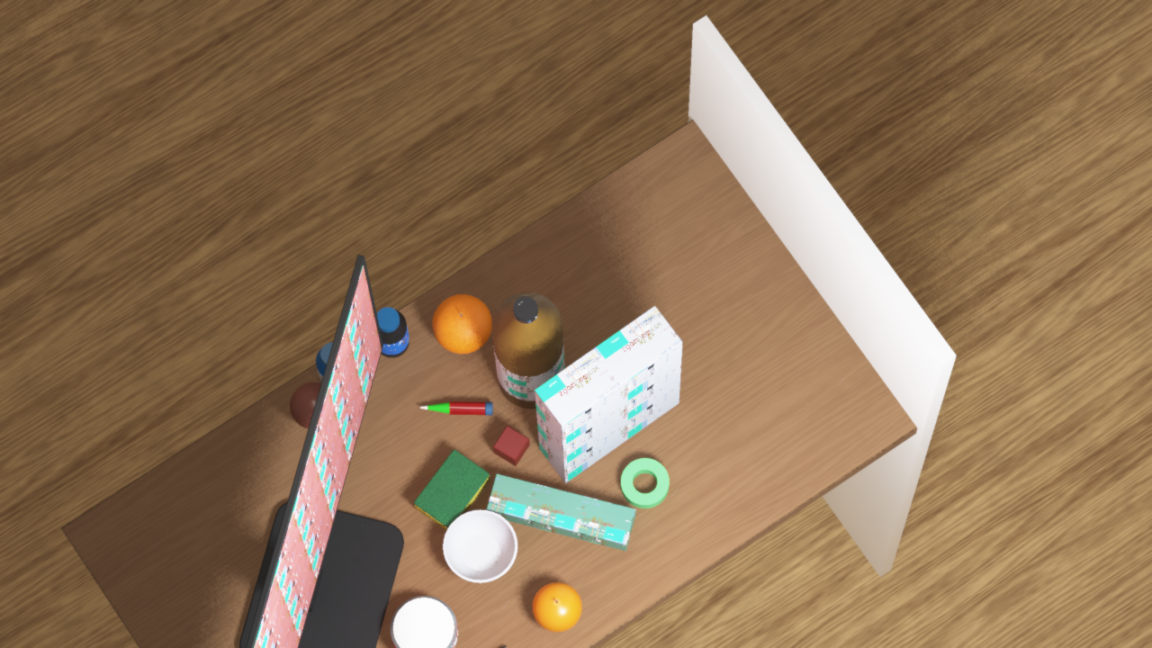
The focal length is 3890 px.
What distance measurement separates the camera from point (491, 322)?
5.041 metres

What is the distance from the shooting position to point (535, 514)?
497.2cm

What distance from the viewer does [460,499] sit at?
4987 mm

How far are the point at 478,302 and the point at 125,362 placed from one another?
108.9cm

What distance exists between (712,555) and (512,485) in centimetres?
27.2

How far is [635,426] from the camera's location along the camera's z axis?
5.002m

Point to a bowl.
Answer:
(480, 546)

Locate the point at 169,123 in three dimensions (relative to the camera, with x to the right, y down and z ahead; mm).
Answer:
(-633, -312, 6066)

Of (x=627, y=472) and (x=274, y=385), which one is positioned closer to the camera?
(x=627, y=472)

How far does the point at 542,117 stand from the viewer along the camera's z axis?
606.2 cm

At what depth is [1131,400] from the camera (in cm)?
592.3

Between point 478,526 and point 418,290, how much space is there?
1.044 meters

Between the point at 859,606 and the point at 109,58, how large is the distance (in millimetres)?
1451

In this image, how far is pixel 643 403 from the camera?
4.923 meters

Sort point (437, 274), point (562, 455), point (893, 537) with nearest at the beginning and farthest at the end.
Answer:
point (562, 455), point (893, 537), point (437, 274)

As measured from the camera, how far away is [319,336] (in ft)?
19.574

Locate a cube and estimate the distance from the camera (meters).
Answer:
[511,445], 5.002 meters

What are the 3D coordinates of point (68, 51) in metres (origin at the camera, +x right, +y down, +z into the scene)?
(-0.795, -0.427, 6.101)

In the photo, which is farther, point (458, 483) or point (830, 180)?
point (830, 180)
